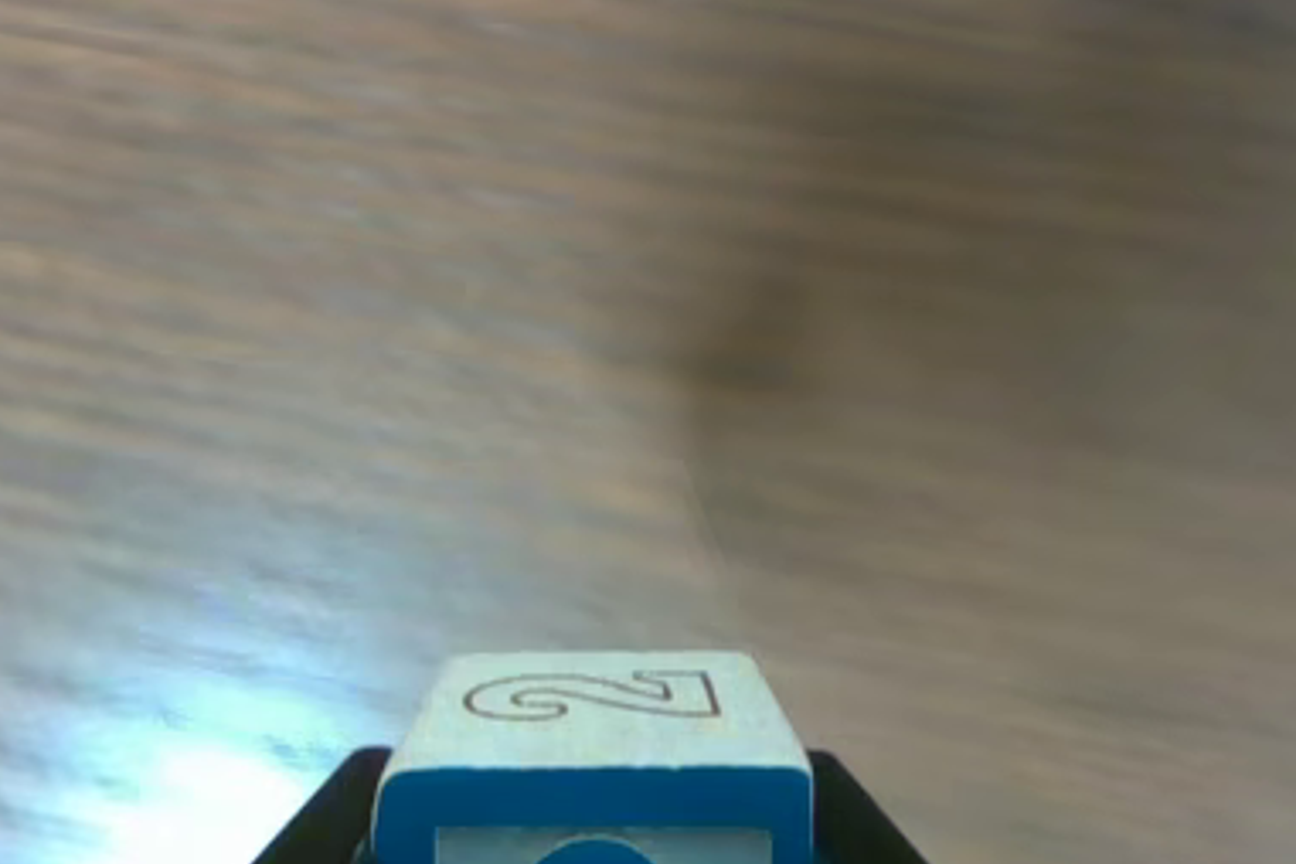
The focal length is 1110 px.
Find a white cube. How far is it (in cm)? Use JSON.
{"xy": [593, 845], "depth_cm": 7.5}
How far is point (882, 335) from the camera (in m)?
0.16
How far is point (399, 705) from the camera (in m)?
0.17
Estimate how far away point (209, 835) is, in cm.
16.8
